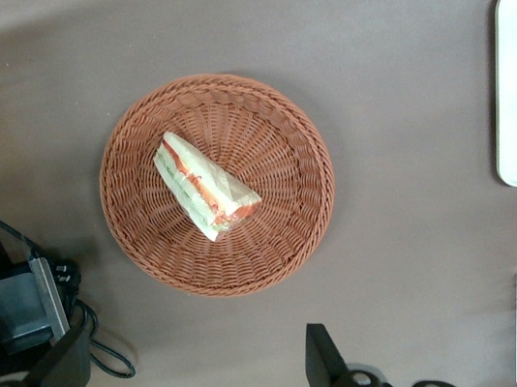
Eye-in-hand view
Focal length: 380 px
**Camera-frame coordinates of the sandwich (x right, y down, z forward), in inches?**
(-2.0, -0.1, 17.3)

